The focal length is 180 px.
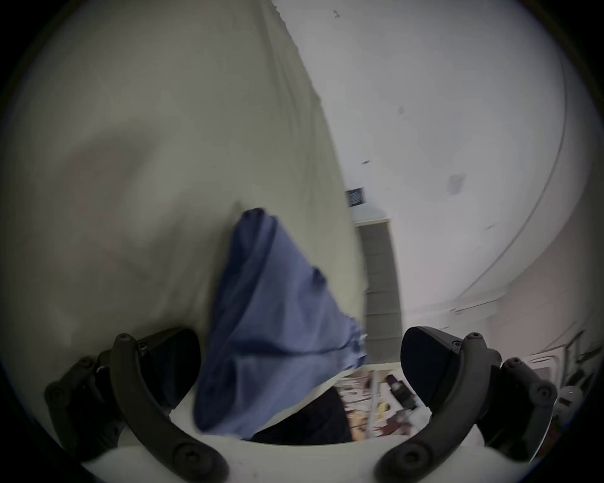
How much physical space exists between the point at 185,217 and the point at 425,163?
1460 millimetres

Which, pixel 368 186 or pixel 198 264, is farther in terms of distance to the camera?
pixel 368 186

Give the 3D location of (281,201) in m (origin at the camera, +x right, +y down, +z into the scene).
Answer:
(-0.022, -0.044, 0.189)

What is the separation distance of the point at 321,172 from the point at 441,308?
319.7cm

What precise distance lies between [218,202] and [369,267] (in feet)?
4.297

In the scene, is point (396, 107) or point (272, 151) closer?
point (272, 151)

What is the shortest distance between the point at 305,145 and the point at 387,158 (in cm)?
106.2

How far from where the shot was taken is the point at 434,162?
0.987 m

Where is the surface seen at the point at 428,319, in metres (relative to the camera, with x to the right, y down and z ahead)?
(2.041, 1.250, 2.241)

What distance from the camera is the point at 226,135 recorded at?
0.344ft

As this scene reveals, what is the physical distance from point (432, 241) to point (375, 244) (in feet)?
3.298

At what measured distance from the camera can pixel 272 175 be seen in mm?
171

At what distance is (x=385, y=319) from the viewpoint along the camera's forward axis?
40.38 inches

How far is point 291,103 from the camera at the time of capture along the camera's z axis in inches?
9.01

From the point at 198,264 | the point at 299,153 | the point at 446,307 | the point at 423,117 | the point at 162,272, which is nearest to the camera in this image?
the point at 162,272

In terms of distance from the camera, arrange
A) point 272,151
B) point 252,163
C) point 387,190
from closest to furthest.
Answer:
point 252,163, point 272,151, point 387,190

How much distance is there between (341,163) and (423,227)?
1136mm

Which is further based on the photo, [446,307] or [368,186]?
[446,307]

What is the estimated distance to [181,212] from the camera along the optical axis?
0.249 feet

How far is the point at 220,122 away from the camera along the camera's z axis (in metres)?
0.098

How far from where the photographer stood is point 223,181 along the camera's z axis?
0.106 meters

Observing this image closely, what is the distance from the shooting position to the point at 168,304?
65 millimetres

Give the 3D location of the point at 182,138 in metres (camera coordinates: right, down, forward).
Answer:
(-0.064, -0.056, 0.072)
